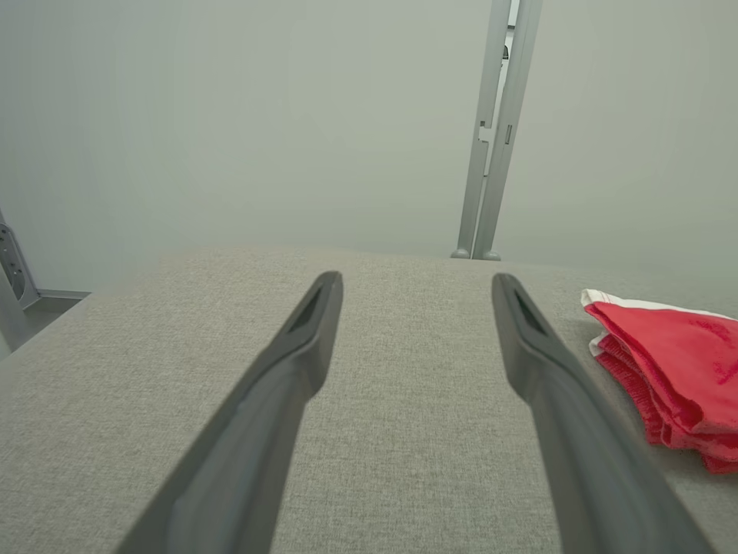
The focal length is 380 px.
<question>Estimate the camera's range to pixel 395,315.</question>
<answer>35.3 cm</answer>
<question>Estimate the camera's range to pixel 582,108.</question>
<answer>63.4 cm</answer>
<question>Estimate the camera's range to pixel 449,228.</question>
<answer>77.7 cm</answer>
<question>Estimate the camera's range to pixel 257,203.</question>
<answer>79.1 cm</answer>
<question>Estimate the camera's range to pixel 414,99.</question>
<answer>66.3 cm</answer>
